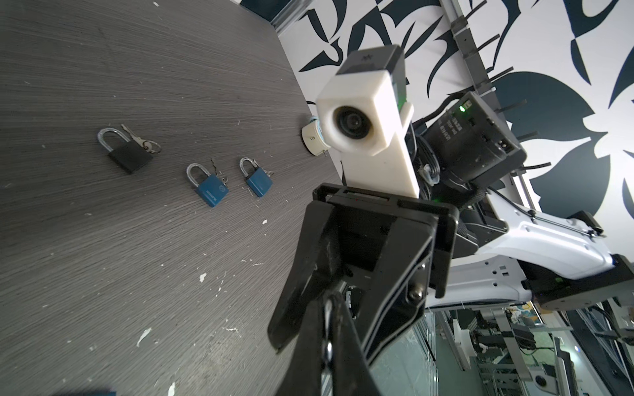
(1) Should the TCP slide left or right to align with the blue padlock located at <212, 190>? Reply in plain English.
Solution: The blue padlock located at <212, 190> lies to the gripper's left.
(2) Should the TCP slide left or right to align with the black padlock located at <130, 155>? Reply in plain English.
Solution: The black padlock located at <130, 155> lies to the gripper's left.
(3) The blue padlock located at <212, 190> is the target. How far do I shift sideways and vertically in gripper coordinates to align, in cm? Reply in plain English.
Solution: In the tool frame, pointing the fingers straight at the blue padlock located at <212, 190> calls for a shift of 16.2 centimetres to the left and 5.9 centimetres down.
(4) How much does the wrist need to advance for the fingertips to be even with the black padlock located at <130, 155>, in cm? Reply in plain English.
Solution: The gripper's remaining advance to be level with the black padlock located at <130, 155> is 19.0 centimetres.
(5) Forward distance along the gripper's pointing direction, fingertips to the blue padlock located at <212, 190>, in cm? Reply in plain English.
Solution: The forward offset of the blue padlock located at <212, 190> from the gripper's fingertips along the gripper's axis is 23.1 centimetres.
